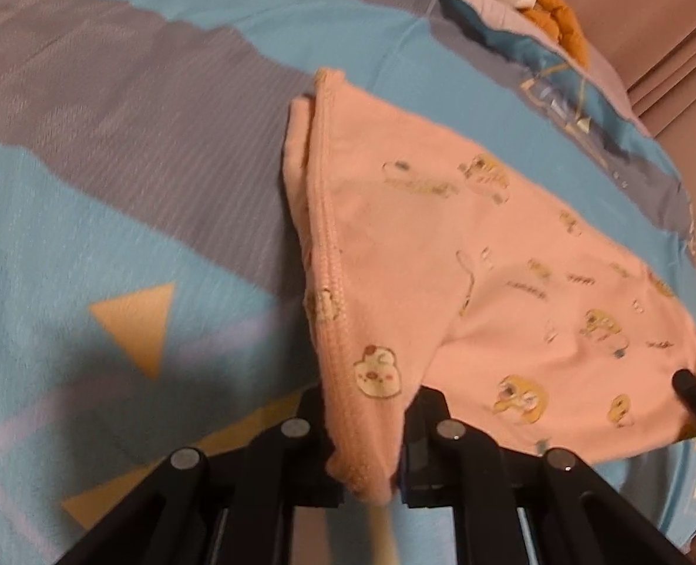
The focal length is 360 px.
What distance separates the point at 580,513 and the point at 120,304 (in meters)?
0.148

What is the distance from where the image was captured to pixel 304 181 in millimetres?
160

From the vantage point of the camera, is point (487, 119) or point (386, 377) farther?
point (487, 119)

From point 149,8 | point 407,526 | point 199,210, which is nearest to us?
point 407,526

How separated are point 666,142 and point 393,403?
187.6cm

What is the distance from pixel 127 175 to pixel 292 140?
0.284 ft

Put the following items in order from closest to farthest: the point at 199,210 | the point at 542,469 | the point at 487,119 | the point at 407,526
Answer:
the point at 542,469 → the point at 407,526 → the point at 199,210 → the point at 487,119

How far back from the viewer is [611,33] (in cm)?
85.3

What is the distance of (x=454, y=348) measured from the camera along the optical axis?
14.3cm

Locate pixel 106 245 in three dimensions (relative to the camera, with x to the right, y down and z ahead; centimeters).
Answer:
(-9.6, -1.4, 11.9)

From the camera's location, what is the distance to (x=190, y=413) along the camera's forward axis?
0.109 metres

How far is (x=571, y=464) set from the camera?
0.061 metres

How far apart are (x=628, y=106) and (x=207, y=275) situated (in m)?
1.401

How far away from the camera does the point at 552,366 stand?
0.510 ft

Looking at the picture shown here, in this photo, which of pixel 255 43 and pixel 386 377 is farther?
pixel 255 43

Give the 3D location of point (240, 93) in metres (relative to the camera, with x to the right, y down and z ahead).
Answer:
(-0.066, -0.111, 0.187)

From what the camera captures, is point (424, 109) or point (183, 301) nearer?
point (183, 301)

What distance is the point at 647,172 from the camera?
1.763ft

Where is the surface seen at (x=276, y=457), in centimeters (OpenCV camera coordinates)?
(-1.6, 3.8, 7.0)

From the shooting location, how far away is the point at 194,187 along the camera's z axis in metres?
0.148

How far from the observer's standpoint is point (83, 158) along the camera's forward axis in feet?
0.416

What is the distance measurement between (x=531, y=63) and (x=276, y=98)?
0.524 metres

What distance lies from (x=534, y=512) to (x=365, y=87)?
0.908 feet
